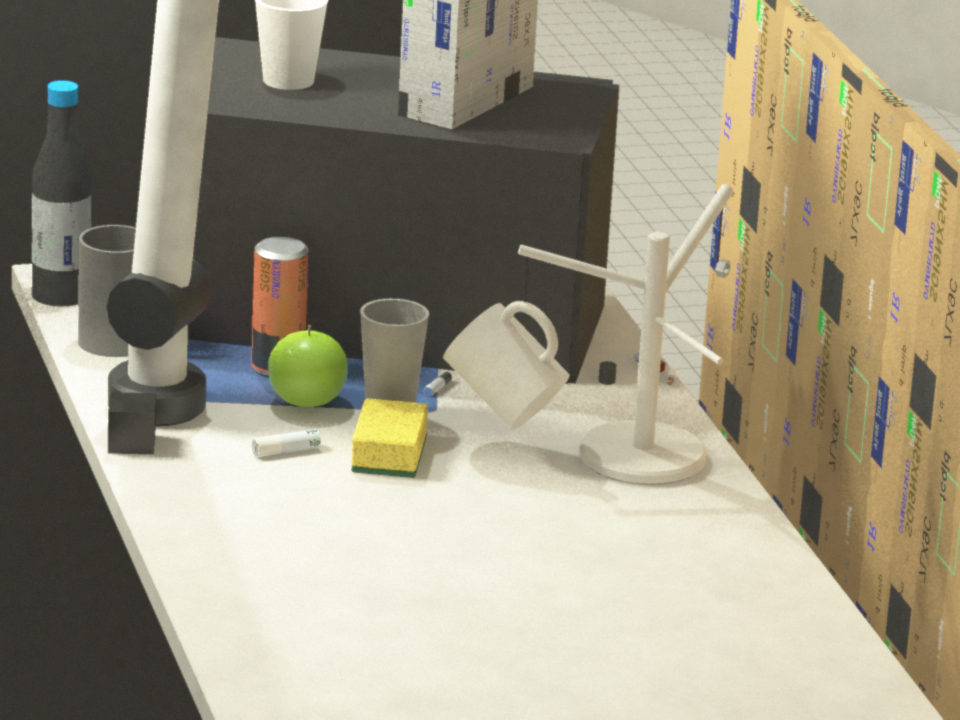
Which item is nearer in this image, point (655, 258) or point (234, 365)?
point (655, 258)

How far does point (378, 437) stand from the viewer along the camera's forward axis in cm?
381.1

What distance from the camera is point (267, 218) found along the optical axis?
4017 mm

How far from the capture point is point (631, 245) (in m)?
6.703

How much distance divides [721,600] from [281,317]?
23.86 inches

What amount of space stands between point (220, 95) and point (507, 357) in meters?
0.444

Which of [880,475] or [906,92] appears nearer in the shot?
[880,475]

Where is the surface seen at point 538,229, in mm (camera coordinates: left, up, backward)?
(-58, 129, -3972)

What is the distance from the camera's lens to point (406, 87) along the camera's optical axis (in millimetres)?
3988

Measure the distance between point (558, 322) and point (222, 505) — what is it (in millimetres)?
449

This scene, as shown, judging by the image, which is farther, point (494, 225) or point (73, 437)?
point (73, 437)

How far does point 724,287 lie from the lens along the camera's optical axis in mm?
4441

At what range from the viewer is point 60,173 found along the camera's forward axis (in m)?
4.088

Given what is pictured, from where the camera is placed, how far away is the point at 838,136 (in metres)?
4.074

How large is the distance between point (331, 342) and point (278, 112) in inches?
9.61

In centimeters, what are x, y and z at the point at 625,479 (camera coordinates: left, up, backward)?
(-13.9, -11.4, -382.7)

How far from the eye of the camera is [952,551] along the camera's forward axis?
12.647ft
